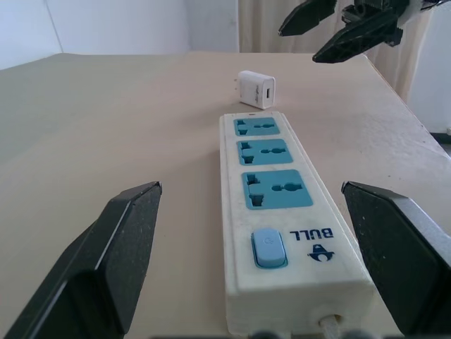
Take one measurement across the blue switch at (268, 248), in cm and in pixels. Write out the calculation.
True span ≈ 1.2 cm
Opposite edges: (254, 251), (283, 245)
Apparent span = √((283 - 254)² + (251 - 245)²) = 30 px
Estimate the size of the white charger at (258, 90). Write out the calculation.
True span ≈ 4.4 cm
Opposite edges: (239, 89), (274, 91)
Apparent span = √((274 - 239)² + (91 - 89)²) = 35 px
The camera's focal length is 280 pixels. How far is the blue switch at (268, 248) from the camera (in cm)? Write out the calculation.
Distance from the camera = focal length × true span / apparent span = 280 × 1.2 / 30 = 11.2 cm
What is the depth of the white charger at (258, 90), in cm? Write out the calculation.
Distance from the camera = focal length × true span / apparent span = 280 × 4.4 / 35 = 35.2 cm
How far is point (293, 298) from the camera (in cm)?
10.5
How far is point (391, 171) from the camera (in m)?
0.22
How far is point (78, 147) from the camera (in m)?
0.28
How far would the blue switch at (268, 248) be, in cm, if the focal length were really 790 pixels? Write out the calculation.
Distance from the camera = focal length × true span / apparent span = 790 × 1.2 / 30 = 31.6 cm
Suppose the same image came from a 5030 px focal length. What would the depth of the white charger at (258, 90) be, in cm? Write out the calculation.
Distance from the camera = focal length × true span / apparent span = 5030 × 4.4 / 35 = 632.3 cm
